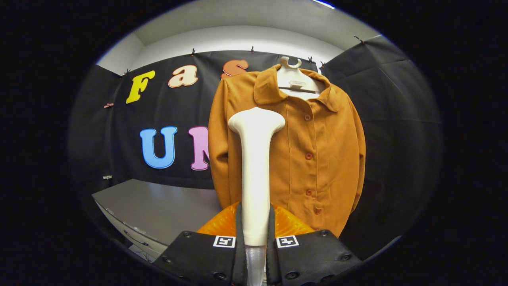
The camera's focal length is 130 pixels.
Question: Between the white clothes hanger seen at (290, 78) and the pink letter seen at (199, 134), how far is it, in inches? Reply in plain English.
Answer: The straight-line distance between the pink letter seen at (199, 134) and the white clothes hanger seen at (290, 78) is 26.0 inches.

